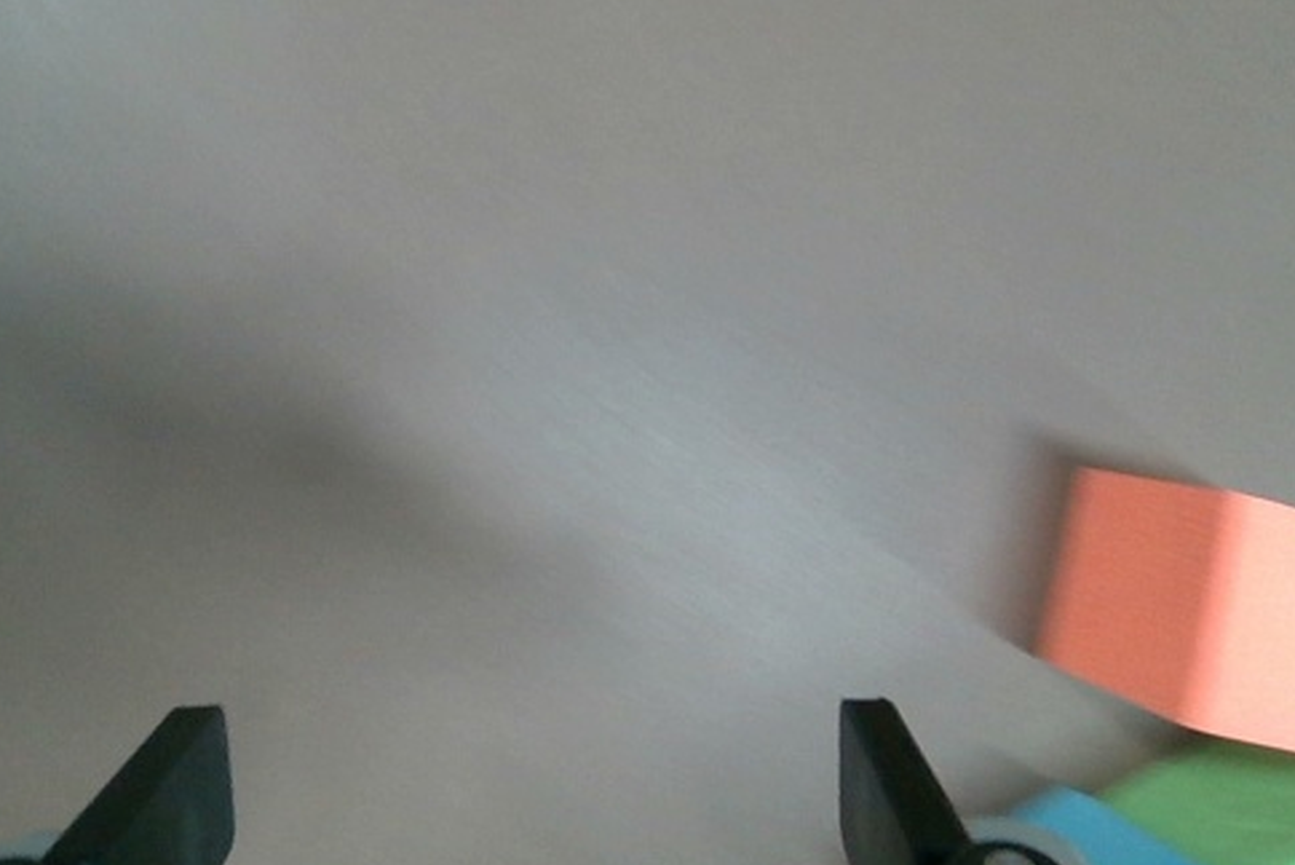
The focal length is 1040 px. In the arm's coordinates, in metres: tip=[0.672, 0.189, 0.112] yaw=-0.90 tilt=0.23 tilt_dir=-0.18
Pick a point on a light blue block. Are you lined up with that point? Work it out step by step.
Light blue block: pixel (1130, 860)
Going straight down, the gripper lands at: (487, 580)
Offset right in the picture ≈ 0.162 m
Offset up in the picture ≈ -0.074 m
Picture right, in the arm's axes = (cos(yaw), sin(yaw)) = (cos(-0.90), sin(-0.90)) = (0.622, -0.783)
Picture up, in the arm's axes = (-sin(yaw), cos(yaw)) = (0.783, 0.622)
Move = offset right · picture right + offset up · picture up = 0.162 · (0.622, -0.783) + (-0.074) · (0.783, 0.622) = (0.043, -0.173) m
New position = tip + move = (0.672, 0.189) + (0.043, -0.173) = (0.715, 0.016) m
Distance to move = √(0.043² + (-0.173)²) = 0.178 m
Lined up (within 0.02 m)? 0.178 ≥ 0.02, so no
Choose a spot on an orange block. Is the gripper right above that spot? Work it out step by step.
Orange block: pixel (1256, 619)
Going straight down, the gripper lands at: (487, 580)
Offset right in the picture ≈ 0.187 m
Offset up in the picture ≈ -0.009 m
Picture right, in the arm's axes = (cos(yaw), sin(yaw)) = (cos(-0.90), sin(-0.90)) = (0.622, -0.783)
Picture up, in the arm's axes = (-sin(yaw), cos(yaw)) = (0.783, 0.622)
Move = offset right · picture right + offset up · picture up = 0.187 · (0.622, -0.783) + (-0.009) · (0.783, 0.622) = (0.109, -0.152) m
New position = tip + move = (0.672, 0.189) + (0.109, -0.152) = (0.781, 0.037) m
Distance to move = √(0.109² + (-0.152)²) = 0.187 m
Lined up (within 0.02 m)? 0.187 ≥ 0.02, so no
